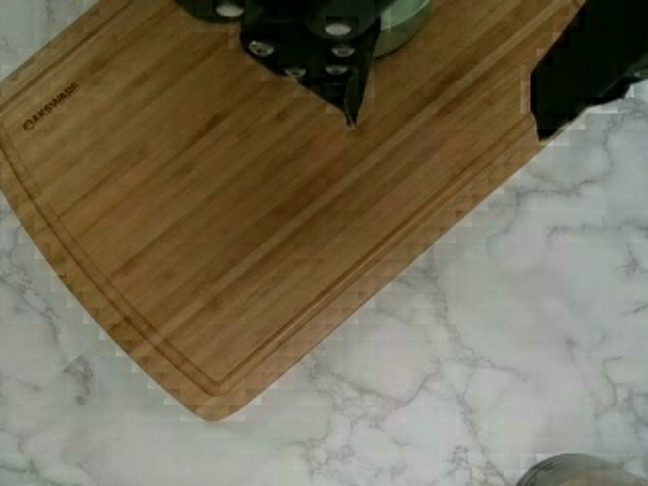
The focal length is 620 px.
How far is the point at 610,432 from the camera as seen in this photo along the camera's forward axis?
0.423m

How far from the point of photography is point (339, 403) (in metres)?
0.432

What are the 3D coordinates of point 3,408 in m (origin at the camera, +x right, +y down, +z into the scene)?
(-0.225, 0.116, 0.443)

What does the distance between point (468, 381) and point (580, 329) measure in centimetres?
8.5

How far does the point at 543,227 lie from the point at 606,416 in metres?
0.134

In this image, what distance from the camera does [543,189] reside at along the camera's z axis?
1.466ft

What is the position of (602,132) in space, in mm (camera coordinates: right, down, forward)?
(201, -80, 450)

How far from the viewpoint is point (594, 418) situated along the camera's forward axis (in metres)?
0.425

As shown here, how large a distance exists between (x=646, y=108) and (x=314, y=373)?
30.6 centimetres

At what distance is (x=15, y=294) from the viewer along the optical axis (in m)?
0.452

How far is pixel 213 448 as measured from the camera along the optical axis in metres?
0.432

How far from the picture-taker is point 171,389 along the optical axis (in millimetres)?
422

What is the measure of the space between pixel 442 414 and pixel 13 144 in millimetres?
364

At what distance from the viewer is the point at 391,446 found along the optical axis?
0.427 meters

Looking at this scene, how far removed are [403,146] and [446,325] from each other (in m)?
0.129

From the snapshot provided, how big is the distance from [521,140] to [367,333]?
17.4 centimetres

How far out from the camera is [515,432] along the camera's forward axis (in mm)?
425

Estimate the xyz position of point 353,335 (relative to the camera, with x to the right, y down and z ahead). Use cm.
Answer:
(2.1, 6.5, 43.8)
